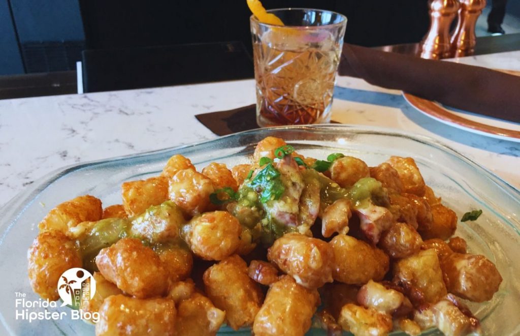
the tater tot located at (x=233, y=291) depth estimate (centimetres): 32.4
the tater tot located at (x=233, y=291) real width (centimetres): 2.2
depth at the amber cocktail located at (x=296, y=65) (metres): 0.524
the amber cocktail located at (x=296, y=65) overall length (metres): 0.090
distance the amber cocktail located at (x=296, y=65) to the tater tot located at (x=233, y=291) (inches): 9.6
